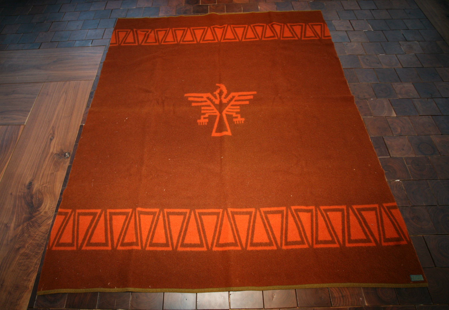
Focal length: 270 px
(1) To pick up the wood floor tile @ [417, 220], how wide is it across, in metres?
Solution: 0.122
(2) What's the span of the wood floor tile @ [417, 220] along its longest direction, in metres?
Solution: 0.181
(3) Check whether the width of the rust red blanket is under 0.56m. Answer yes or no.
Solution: no
